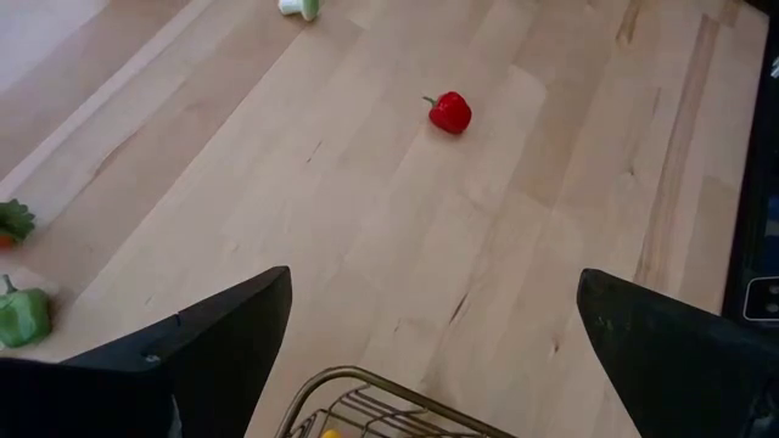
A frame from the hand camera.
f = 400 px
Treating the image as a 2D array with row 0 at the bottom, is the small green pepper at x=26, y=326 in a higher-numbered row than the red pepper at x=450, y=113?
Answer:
No.
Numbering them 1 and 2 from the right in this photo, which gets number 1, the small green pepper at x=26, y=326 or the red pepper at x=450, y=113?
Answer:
The red pepper.
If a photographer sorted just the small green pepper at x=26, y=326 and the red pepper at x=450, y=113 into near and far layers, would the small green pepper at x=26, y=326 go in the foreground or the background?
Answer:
The foreground.
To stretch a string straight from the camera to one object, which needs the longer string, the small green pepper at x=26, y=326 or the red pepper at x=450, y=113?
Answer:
The red pepper.
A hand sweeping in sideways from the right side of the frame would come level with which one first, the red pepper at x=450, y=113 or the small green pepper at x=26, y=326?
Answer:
The red pepper.
